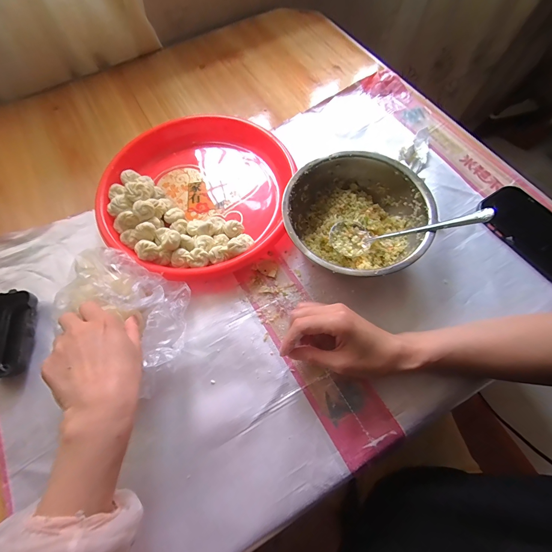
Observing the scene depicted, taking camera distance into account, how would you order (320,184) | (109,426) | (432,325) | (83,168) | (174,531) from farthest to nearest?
(83,168)
(320,184)
(432,325)
(174,531)
(109,426)

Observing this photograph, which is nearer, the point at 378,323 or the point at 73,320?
the point at 73,320

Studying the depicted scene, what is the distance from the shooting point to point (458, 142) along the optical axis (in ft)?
1.61

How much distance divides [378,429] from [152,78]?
2.478ft

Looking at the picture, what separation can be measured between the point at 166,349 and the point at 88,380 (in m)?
0.07

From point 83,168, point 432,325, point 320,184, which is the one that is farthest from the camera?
point 83,168

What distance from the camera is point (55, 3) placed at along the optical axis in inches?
18.93

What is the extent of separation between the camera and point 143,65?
0.62 metres

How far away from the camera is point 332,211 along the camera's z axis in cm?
40.8

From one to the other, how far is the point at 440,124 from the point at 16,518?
0.72 meters

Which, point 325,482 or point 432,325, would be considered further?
point 432,325

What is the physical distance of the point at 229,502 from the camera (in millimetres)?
290

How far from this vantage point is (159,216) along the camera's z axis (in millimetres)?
408

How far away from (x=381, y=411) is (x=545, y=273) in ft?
0.99

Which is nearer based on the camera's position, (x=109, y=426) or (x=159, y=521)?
(x=109, y=426)

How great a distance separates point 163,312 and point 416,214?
34.9 cm

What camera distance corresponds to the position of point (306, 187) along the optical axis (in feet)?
1.31

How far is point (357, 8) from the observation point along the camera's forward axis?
2.836ft

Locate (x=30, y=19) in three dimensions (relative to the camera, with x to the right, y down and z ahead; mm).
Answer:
(-428, -447, 485)

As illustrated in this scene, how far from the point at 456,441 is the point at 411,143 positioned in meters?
0.52

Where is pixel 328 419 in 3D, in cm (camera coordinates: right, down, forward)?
(6.0, 16.5, 32.0)

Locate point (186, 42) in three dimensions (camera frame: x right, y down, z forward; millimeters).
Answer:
(-209, -546, 652)

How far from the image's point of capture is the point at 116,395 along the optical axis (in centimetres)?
23.9
